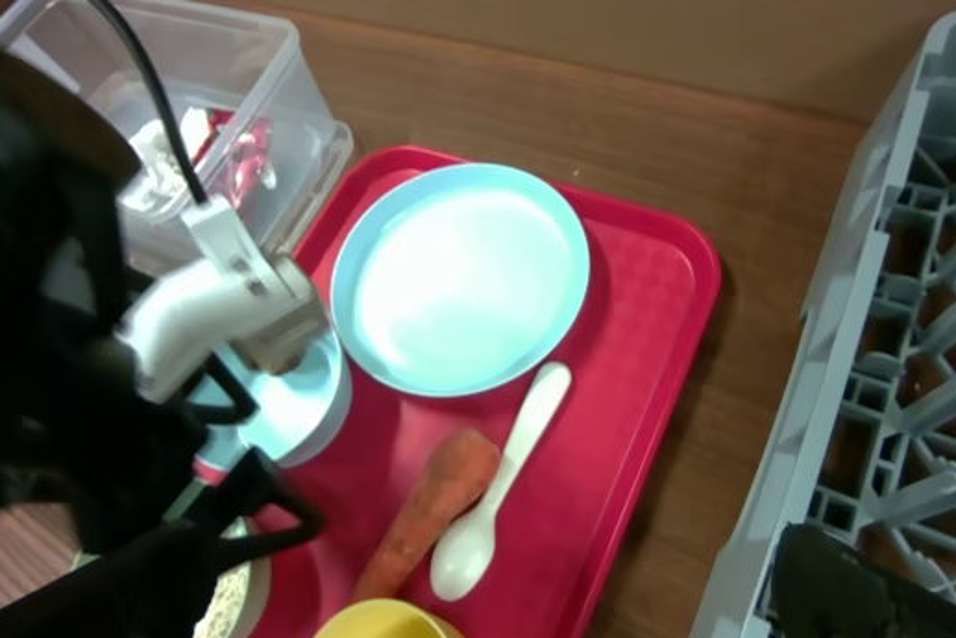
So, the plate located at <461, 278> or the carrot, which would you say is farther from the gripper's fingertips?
plate
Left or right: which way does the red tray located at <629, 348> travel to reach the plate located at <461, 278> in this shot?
left
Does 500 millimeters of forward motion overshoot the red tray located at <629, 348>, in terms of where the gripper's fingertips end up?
Yes
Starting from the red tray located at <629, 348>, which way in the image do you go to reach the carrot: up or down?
down
